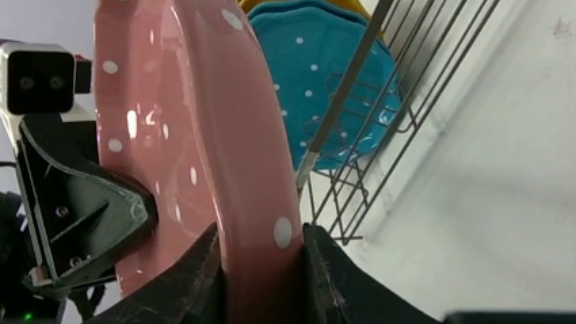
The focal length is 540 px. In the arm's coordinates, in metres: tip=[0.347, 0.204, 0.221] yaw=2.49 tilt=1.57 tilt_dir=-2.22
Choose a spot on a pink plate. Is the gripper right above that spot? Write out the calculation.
Pink plate: pixel (167, 130)
Spot straight below the gripper: right of the image
Offset right in the image ≈ -0.043 m
Offset up in the image ≈ 0.070 m
Image right, in the arm's axes = (cos(yaw), sin(yaw)) = (cos(2.49), sin(2.49)) = (-0.795, 0.606)
Image up, in the arm's axes = (-sin(yaw), cos(yaw)) = (-0.606, -0.795)
Move = offset right × image right + offset up × image up = -0.043 × (-0.795, 0.606) + 0.070 × (-0.606, -0.795) = (-0.008, -0.082) m
New position = tip + move = (0.347, 0.204) + (-0.008, -0.082) = (0.339, 0.122) m
Distance to move = √((-0.008)² + (-0.082)²) = 0.082 m
Lined up (within 0.02 m)? 0.082 ≥ 0.02, so no
